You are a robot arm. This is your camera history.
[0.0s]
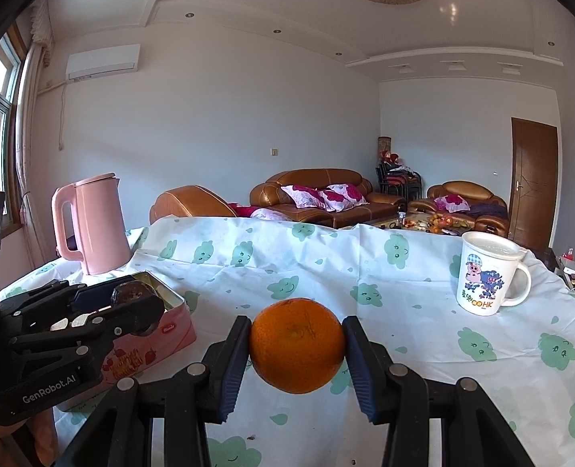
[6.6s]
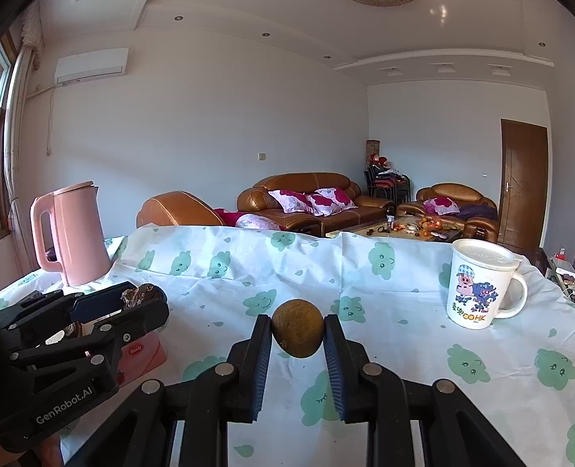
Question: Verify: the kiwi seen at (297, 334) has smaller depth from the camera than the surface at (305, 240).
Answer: Yep

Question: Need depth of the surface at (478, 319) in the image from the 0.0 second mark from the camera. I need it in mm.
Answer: 241

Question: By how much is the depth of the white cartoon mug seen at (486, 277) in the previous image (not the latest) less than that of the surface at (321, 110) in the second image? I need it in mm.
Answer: 3346

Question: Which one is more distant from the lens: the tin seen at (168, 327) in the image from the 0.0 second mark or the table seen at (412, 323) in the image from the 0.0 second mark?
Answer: table

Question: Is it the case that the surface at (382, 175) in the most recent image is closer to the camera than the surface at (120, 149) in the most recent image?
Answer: Nope

